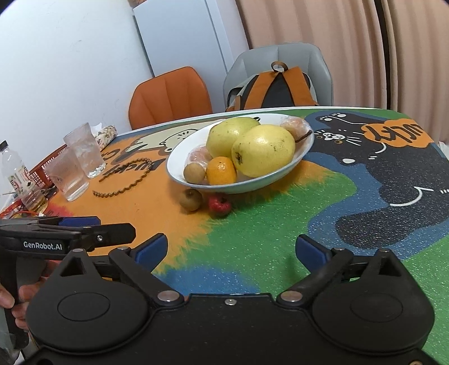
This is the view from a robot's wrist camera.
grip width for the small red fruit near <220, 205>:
2 cm
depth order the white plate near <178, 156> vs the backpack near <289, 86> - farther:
the backpack
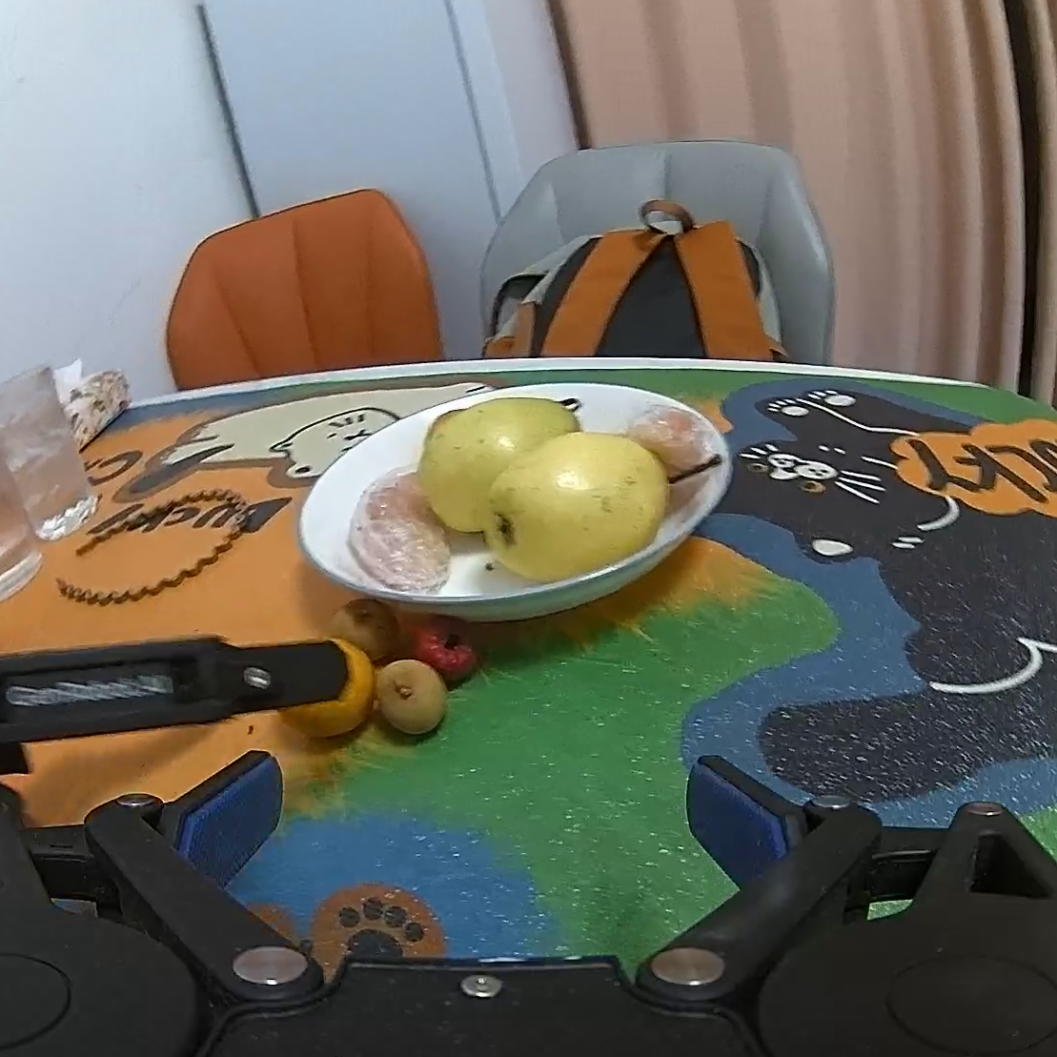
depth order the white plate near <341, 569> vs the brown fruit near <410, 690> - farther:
the white plate
